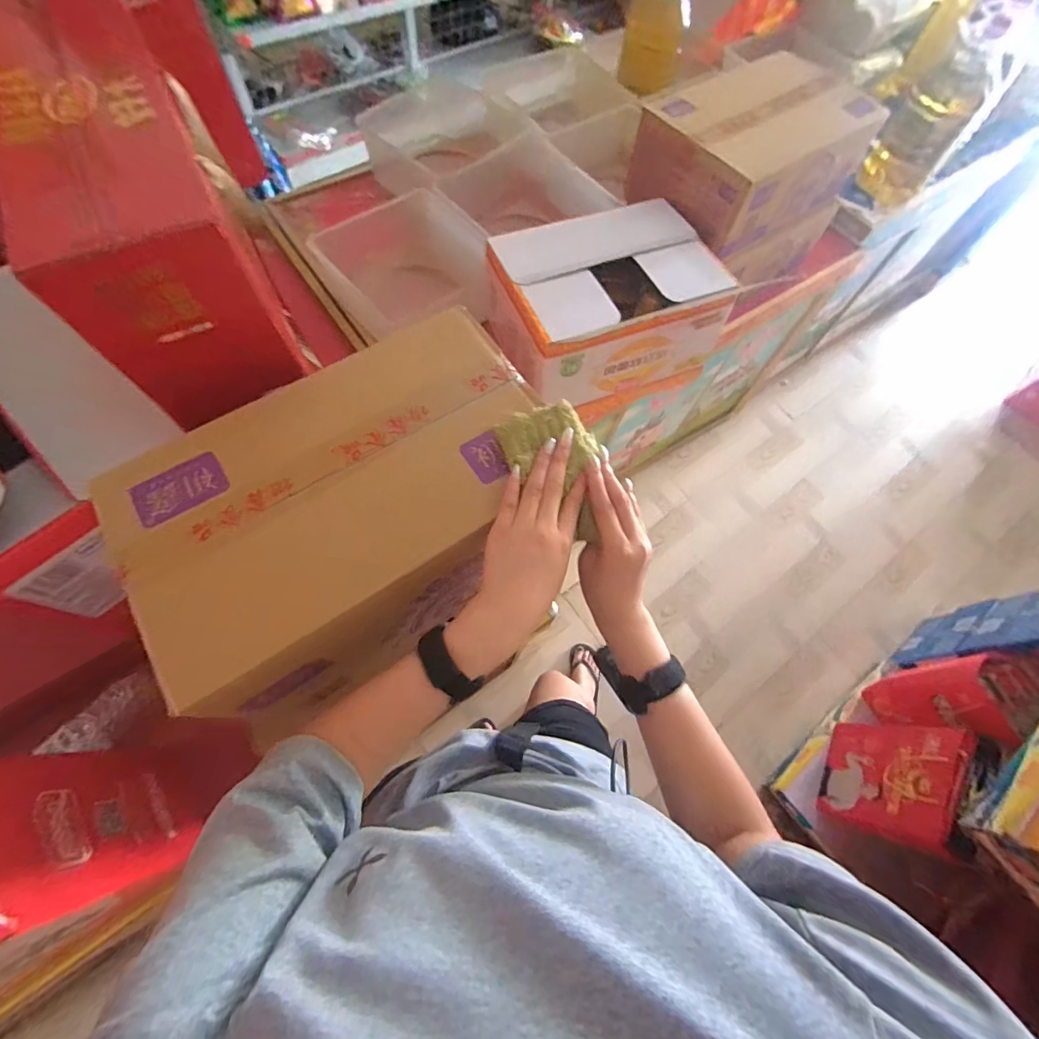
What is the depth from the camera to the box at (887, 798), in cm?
107.8
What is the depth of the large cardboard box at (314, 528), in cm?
45.8
